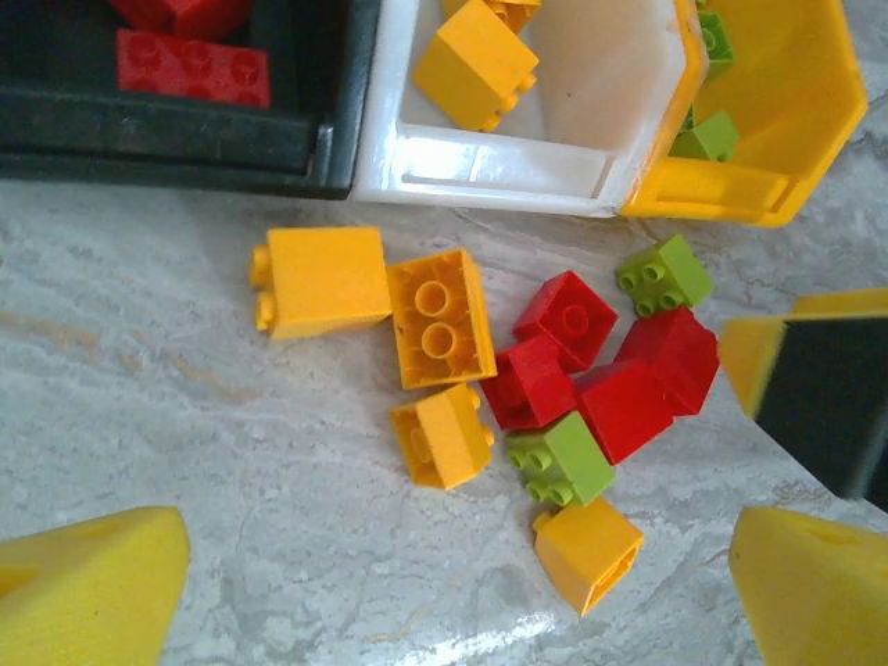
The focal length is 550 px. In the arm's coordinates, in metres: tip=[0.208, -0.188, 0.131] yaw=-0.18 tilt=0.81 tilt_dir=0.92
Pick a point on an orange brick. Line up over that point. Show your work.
Orange brick: pixel (441, 317)
Going straight down, the gripper lands at: (320, 506)
Offset right in the picture ≈ 0.036 m
Offset up in the picture ≈ 0.069 m
Picture right, in the arm's axes = (cos(yaw), sin(yaw)) = (cos(-0.18), sin(-0.18)) = (0.984, -0.179)
Picture up, in the arm's axes = (-sin(yaw), cos(yaw)) = (0.179, 0.984)
Move = offset right × picture right + offset up × picture up = 0.036 × (0.984, -0.179) + 0.069 × (0.179, 0.984) = (0.048, 0.061) m
New position = tip + move = (0.208, -0.188) + (0.048, 0.061) = (0.256, -0.127) m
Length of the move = √(0.048² + 0.061²) = 0.078 m
Already lined up (within 0.02 m)? 0.078 ≥ 0.02, so no
